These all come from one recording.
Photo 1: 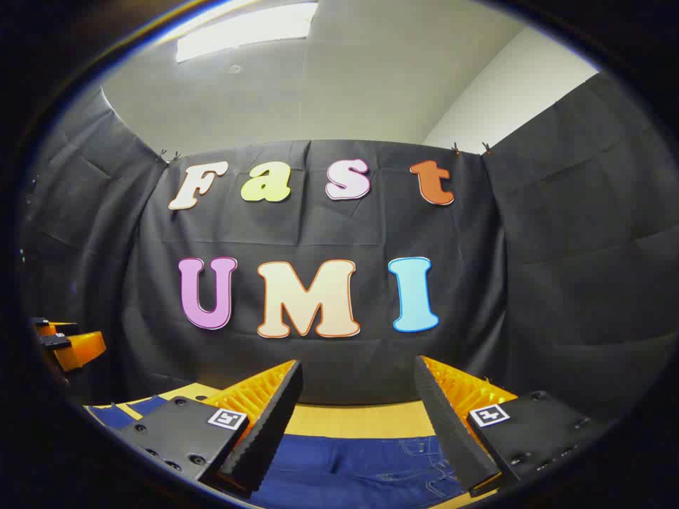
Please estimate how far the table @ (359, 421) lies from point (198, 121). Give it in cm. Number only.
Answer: 275.3
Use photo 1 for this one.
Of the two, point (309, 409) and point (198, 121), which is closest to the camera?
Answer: point (309, 409)
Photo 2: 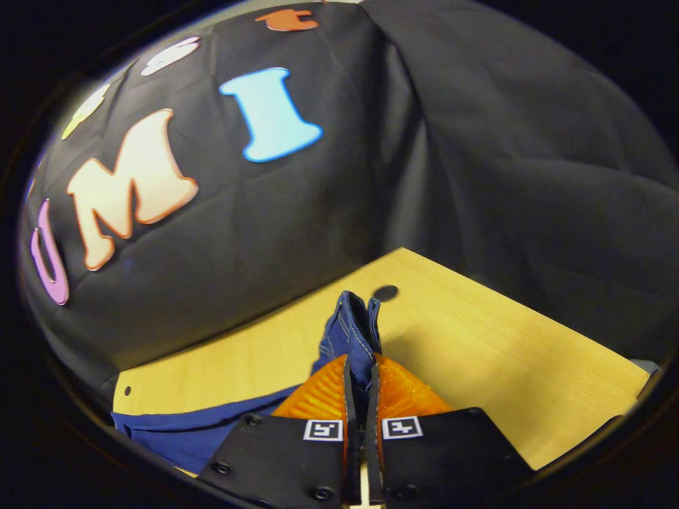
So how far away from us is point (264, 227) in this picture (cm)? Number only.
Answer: 45.3
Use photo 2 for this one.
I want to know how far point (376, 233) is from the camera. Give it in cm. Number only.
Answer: 55.8
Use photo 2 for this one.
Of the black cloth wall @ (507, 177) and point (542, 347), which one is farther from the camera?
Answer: black cloth wall @ (507, 177)
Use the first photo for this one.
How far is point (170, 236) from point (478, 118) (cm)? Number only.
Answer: 202.9
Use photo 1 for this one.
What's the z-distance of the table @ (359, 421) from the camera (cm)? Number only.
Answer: 54.7
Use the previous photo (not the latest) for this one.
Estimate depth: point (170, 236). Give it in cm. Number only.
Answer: 78.4
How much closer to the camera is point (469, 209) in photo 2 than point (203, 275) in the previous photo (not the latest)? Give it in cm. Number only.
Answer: 18.0
